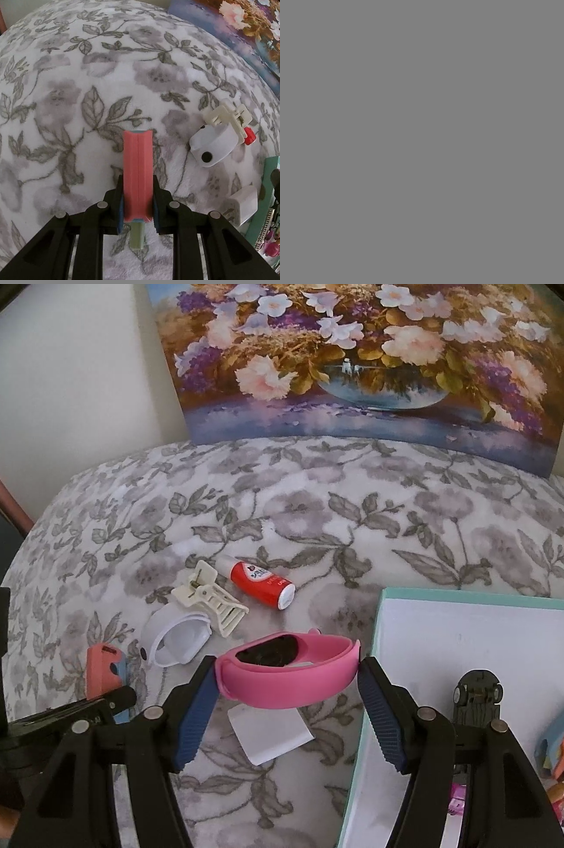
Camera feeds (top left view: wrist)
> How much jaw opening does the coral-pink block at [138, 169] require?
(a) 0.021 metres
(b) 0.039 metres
a
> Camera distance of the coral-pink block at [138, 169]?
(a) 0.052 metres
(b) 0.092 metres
b
